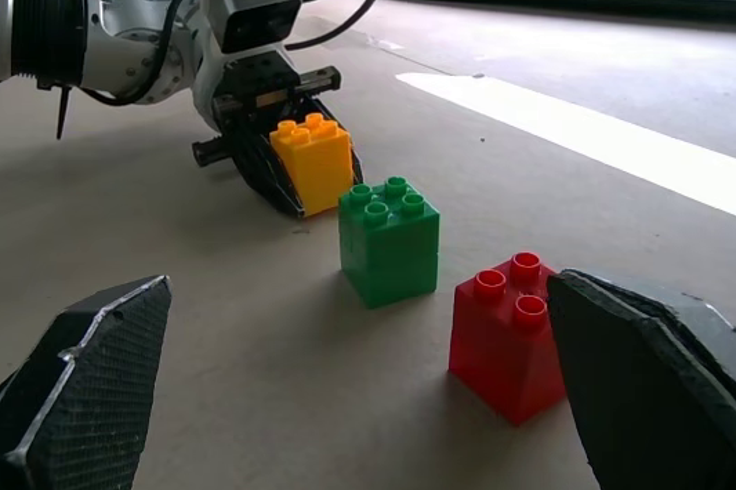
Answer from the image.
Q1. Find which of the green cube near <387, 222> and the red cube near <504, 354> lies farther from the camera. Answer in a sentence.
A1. Checking the green cube near <387, 222> against the red cube near <504, 354>, the farther from the camera turns out to be the green cube.

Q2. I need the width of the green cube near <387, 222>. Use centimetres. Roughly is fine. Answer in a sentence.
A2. The width across the green cube near <387, 222> works out to 4 centimetres.

